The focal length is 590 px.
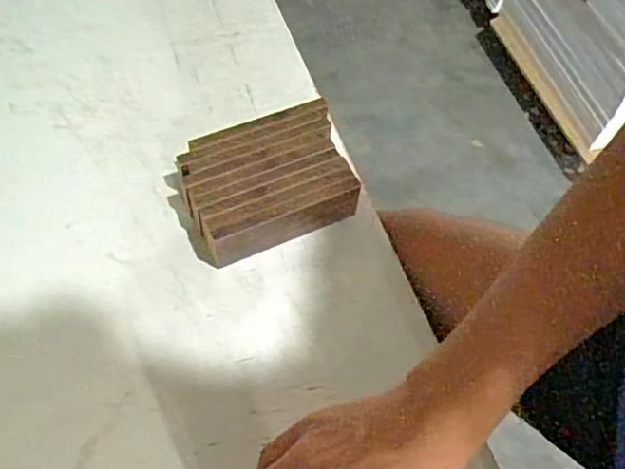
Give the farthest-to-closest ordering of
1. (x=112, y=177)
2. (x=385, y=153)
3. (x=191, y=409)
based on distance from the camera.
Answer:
(x=385, y=153) > (x=112, y=177) > (x=191, y=409)

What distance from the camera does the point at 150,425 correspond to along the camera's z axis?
56.0 cm

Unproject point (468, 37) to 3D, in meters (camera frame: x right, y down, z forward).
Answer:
(0.570, -0.719, 2.151)

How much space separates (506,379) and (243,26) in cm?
64.6

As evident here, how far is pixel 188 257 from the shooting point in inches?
26.02

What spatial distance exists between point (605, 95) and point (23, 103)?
159.2 cm

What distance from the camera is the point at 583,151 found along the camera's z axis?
186.7cm

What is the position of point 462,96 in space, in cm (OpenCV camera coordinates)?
(50.9, -47.0, 200.4)

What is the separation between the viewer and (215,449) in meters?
0.557

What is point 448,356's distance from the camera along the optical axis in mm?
378

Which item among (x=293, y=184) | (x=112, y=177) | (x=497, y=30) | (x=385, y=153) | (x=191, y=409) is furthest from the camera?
(x=497, y=30)

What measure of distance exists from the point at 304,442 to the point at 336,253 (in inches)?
12.81

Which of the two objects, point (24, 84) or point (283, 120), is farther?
point (24, 84)

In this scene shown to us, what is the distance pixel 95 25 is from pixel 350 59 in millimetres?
1303

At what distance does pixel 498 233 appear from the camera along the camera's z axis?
2.252ft

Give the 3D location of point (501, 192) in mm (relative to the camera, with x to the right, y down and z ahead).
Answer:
(591, -132, 1838)

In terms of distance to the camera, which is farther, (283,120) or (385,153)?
(385,153)

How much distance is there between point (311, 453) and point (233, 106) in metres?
0.525

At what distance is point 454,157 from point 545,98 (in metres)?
0.381

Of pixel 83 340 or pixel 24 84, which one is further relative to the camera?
pixel 24 84

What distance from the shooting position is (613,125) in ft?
5.742

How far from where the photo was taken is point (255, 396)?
0.588m

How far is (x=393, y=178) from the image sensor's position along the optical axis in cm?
180.4
